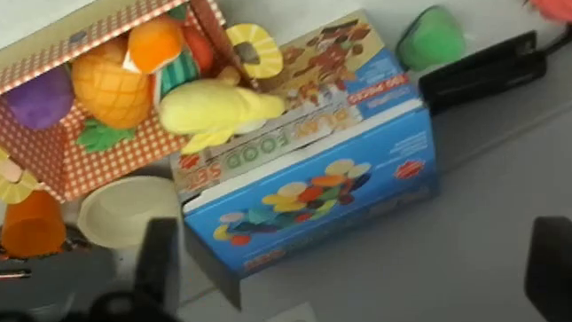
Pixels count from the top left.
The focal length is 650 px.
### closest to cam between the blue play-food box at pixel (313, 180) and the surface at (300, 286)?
Pretty sure it's the blue play-food box at pixel (313, 180).

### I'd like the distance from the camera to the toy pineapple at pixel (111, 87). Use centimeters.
The camera is 65.1 cm from the toy pineapple at pixel (111, 87).

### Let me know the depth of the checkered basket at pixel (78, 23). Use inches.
The depth is 25.3 in.

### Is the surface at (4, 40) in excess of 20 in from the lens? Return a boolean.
True

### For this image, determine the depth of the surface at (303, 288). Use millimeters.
Maybe 910 mm.

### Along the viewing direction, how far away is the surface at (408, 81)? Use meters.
0.711 m.

